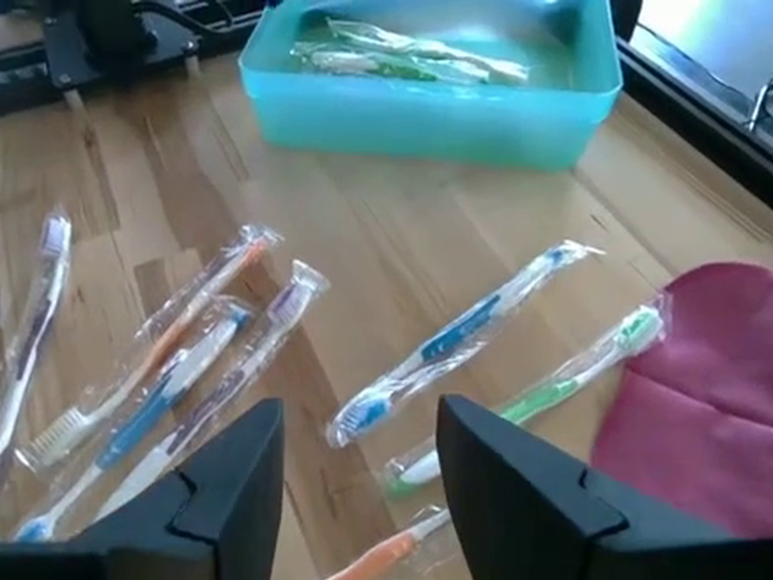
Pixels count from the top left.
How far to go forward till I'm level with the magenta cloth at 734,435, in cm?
Still 15.2 cm.

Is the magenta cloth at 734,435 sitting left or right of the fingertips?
Easy: right.

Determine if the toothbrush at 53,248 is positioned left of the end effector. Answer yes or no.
yes

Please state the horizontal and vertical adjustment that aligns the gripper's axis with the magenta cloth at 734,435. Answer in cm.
Move the gripper 20.1 cm to the right and 10.2 cm down.

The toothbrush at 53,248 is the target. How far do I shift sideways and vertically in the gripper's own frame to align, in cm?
To center the toothbrush at 53,248 on the tool axis, the gripper moves 18.6 cm to the left and 3.6 cm down.

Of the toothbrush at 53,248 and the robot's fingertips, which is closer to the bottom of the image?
The robot's fingertips are closer to the bottom edge than the toothbrush at 53,248.

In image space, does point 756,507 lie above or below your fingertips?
In the picture, point 756,507 is below the fingertips.

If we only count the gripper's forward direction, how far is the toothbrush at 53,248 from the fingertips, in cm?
About 27.6 cm, forward only.

